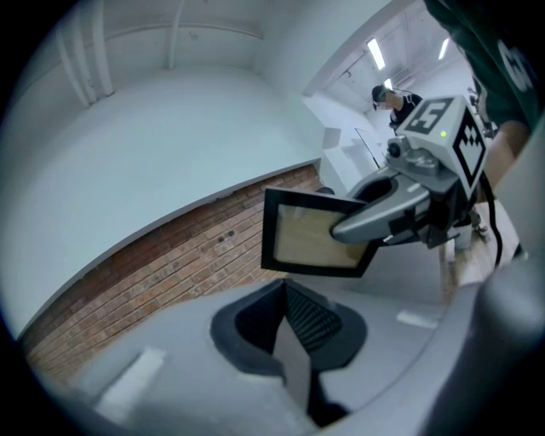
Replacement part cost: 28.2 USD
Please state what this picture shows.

The picture shows a wide-angle view from a gripper-mounted camera, in which another gripper bearing black-and-white markers holds a dark-framed rectangular object in an indoor space.

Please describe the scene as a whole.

The scene is an indoor space with white upper walls, a section of exposed brick, and bright ceiling lights. In the foreground are the dark jaws of a gripper, and to the right a grey and white gripper with square fiducial markers holds a flat rectangular object with a dark border and a tan center. A person wearing a cap is visible in the background.

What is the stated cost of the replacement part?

28.2 USD

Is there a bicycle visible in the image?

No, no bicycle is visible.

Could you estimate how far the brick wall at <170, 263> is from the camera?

55.2 cm

